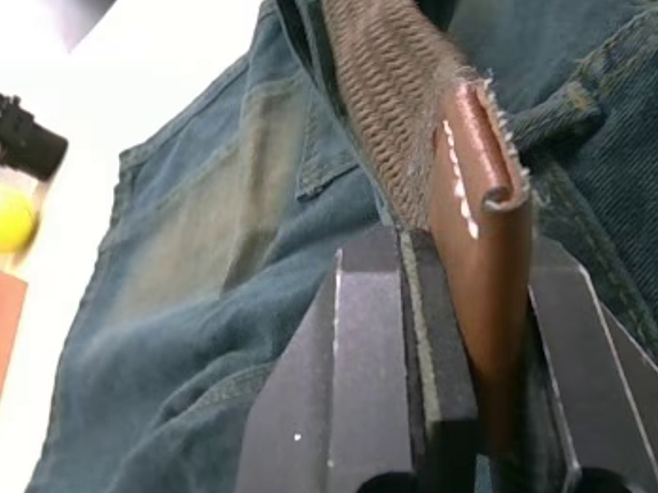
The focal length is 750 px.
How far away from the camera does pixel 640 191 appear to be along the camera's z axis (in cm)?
16.5

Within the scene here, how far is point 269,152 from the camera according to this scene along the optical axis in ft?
1.183

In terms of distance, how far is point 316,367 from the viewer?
66mm

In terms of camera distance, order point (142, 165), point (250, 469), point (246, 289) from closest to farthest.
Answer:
1. point (250, 469)
2. point (246, 289)
3. point (142, 165)

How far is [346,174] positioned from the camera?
29.5 cm

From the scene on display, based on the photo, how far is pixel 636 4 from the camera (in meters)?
0.192

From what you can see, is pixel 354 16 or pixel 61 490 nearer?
pixel 354 16

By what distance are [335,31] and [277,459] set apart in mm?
181

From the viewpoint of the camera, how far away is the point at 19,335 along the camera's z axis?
587 millimetres

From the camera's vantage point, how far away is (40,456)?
412mm

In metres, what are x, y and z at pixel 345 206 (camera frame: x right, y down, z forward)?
(0.006, -0.015, 0.287)

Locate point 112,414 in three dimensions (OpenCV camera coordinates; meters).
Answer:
(-0.102, 0.079, 0.359)

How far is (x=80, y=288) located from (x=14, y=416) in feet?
0.312

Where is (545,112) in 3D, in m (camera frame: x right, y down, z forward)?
(0.055, -0.035, 0.186)

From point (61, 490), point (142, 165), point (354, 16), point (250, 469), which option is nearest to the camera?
point (250, 469)

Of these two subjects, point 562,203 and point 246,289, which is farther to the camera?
point 246,289

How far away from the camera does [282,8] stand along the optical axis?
24.8cm

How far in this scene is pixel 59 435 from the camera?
1.344 feet

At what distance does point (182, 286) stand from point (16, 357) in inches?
10.38

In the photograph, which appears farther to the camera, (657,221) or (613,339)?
(657,221)

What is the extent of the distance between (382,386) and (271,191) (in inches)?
11.20

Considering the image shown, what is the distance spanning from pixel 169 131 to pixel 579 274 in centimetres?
44.8

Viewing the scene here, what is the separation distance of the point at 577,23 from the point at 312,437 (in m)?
0.181
